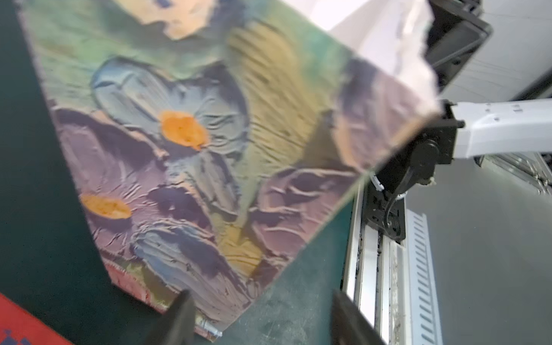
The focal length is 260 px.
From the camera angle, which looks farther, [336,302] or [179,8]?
[336,302]

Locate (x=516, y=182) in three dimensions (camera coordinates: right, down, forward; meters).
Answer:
(0.623, 0.023, 0.701)

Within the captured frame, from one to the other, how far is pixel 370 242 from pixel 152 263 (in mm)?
314

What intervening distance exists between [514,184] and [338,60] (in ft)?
2.81

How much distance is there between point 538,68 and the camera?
0.55m

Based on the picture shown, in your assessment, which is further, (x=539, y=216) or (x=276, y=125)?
(x=539, y=216)

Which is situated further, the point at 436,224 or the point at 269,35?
the point at 436,224

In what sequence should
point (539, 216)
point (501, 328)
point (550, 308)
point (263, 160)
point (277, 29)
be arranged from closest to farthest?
point (277, 29), point (263, 160), point (501, 328), point (550, 308), point (539, 216)

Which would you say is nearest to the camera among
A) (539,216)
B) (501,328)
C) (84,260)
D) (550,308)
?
(84,260)

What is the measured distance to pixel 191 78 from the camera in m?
0.08

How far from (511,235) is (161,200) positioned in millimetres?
679

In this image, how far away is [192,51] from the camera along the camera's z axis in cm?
7.7

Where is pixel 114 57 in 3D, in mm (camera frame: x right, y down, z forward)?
(-54, -36, 81)

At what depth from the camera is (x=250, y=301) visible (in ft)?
0.50

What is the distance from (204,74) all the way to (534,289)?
0.65 metres

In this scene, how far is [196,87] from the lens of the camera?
8.1 cm

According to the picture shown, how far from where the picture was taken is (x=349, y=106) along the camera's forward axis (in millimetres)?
69

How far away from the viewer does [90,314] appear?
214mm

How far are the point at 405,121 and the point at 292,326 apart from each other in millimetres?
269

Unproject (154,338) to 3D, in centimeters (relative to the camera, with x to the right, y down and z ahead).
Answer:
(-3.4, 4.3, 7.1)

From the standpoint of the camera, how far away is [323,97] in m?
0.07

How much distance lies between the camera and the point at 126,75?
84 mm
